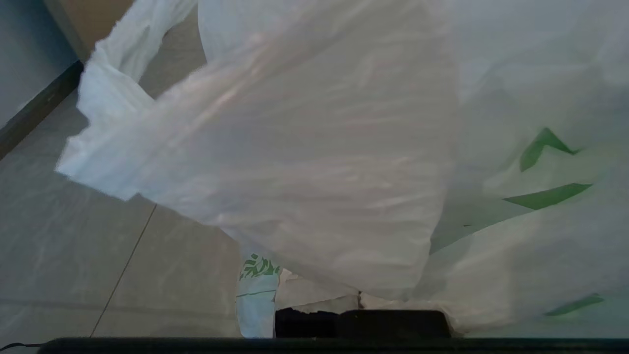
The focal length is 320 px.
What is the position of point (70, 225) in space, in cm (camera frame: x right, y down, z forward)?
(-67.9, 13.3, 86.4)

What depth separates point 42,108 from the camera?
1.161 metres

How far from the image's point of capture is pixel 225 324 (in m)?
0.684

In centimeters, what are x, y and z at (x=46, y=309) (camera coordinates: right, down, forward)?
(-61.1, 30.0, 70.9)

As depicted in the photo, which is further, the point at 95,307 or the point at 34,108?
the point at 34,108

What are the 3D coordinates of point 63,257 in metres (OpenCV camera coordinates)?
(-0.644, 0.204, 0.796)

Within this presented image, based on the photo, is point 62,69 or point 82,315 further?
point 62,69

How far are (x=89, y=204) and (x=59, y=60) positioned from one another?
724 millimetres

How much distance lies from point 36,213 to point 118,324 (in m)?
0.469

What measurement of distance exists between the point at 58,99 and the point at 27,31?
0.239m

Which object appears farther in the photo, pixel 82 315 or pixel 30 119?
pixel 30 119

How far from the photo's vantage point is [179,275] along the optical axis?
2.500ft

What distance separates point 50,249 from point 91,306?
0.227 m

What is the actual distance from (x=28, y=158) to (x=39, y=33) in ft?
1.585

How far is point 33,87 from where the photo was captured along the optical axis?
113.6 cm

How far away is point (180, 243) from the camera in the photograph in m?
0.823

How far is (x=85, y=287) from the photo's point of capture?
29.29 inches

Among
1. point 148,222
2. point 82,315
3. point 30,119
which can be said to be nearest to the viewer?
point 82,315

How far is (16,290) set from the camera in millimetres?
740

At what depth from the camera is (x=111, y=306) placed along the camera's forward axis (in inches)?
28.07

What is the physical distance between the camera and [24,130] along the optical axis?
3.608 ft

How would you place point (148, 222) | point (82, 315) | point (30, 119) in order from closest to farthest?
point (82, 315) < point (148, 222) < point (30, 119)

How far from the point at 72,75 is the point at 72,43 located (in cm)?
25.2
